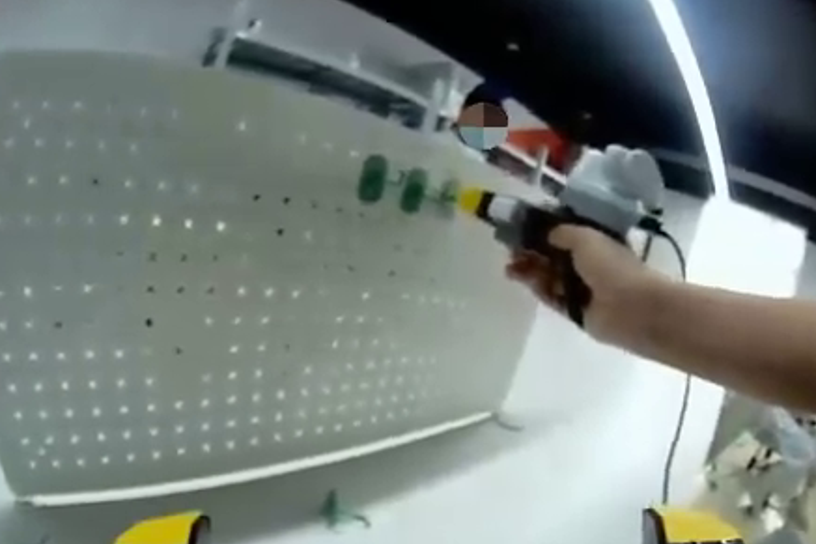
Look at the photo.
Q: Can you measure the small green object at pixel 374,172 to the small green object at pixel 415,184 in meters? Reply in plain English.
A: Straight-line distance, the small green object at pixel 374,172 to the small green object at pixel 415,184: 0.051 m.
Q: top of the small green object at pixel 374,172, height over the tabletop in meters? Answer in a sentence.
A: The top of the small green object at pixel 374,172 is 0.334 m above the tabletop.
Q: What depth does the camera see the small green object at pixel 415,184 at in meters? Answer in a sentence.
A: The small green object at pixel 415,184 sits 0.371 m from the camera.
